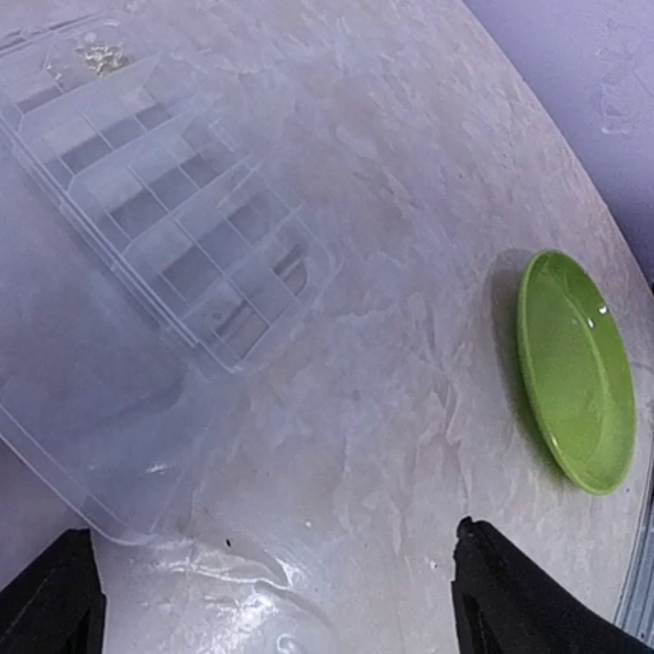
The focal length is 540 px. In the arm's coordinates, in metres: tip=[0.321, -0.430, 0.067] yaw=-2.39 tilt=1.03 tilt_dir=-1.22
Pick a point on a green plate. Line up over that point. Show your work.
Green plate: pixel (574, 358)
Spot straight below the gripper: (167, 547)
Offset right in the picture ≈ 0.257 m
Offset up in the picture ≈ 0.092 m
Picture right, in the arm's axes = (cos(yaw), sin(yaw)) = (cos(-2.39), sin(-2.39)) = (-0.731, -0.683)
Picture up, in the arm's axes = (-sin(yaw), cos(yaw)) = (0.683, -0.731)
Move = offset right × picture right + offset up × picture up = 0.257 × (-0.731, -0.683) + 0.092 × (0.683, -0.731) = (-0.125, -0.243) m
Target = tip + move = (0.321, -0.430) + (-0.125, -0.243) = (0.196, -0.673) m
Distance to move = √((-0.125)² + (-0.243)²) = 0.273 m
Lined up to begin with (within 0.02 m)? 0.273 ≥ 0.02, so no
